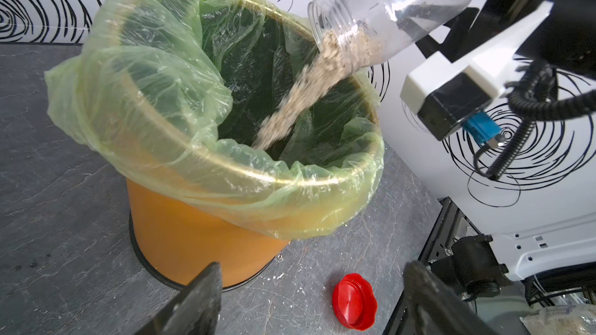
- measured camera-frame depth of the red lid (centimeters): 37.0
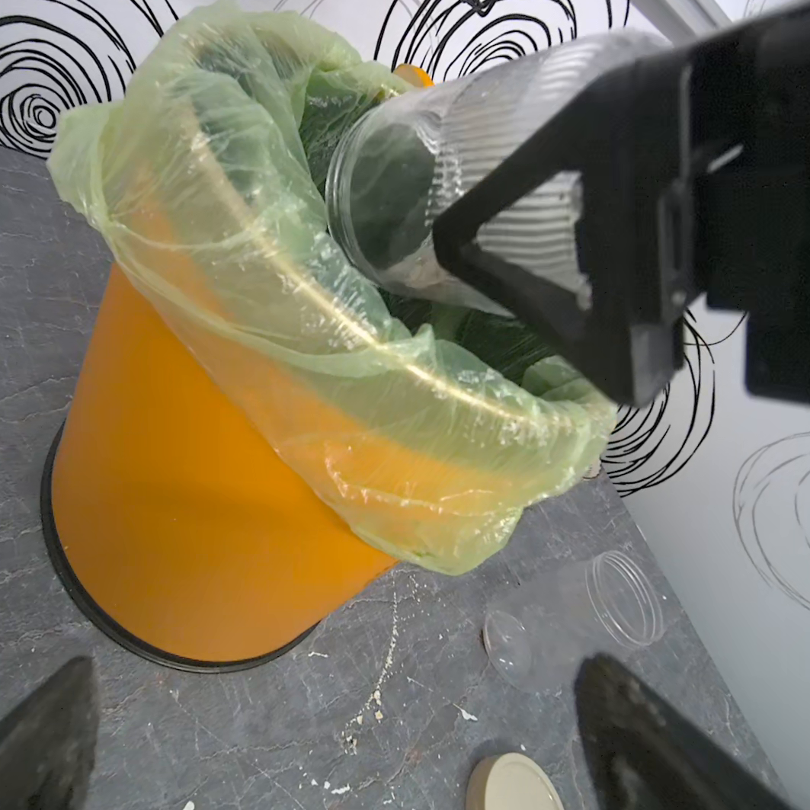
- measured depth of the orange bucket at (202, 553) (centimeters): 23.4
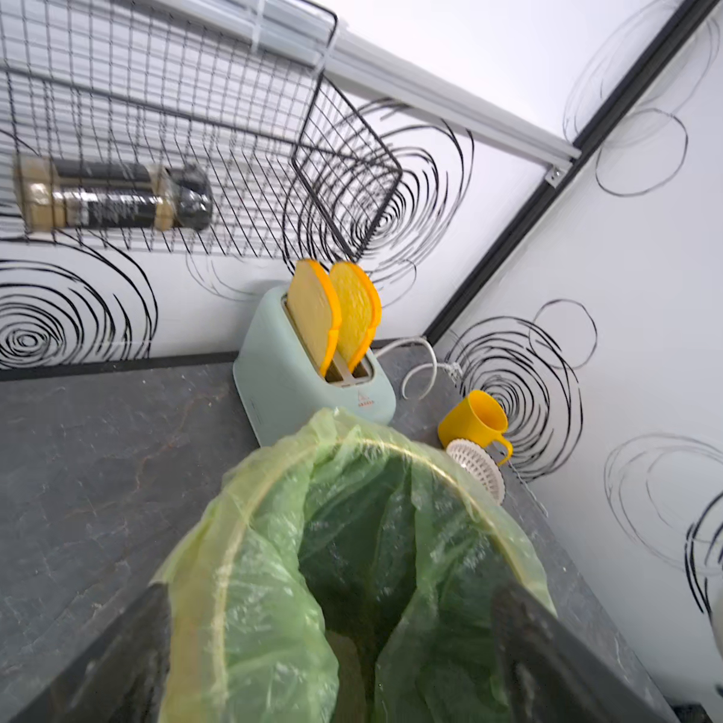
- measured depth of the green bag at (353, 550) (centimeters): 37.8
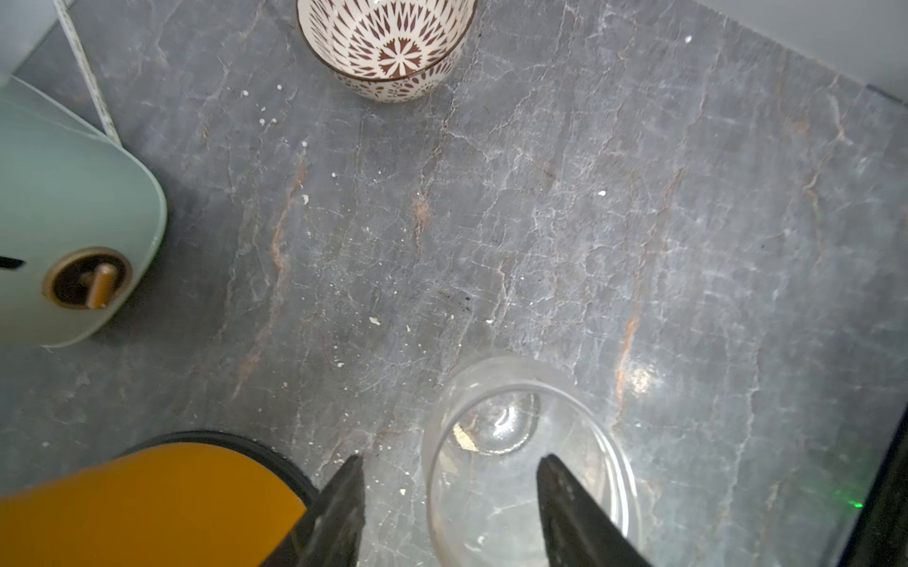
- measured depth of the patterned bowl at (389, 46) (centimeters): 24.4
